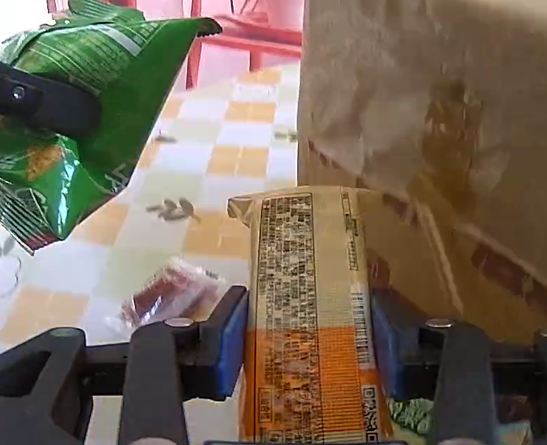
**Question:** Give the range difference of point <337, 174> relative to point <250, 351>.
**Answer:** 18.8 cm

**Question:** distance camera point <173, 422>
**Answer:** 6.7 cm

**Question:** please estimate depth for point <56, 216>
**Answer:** 19.9 cm

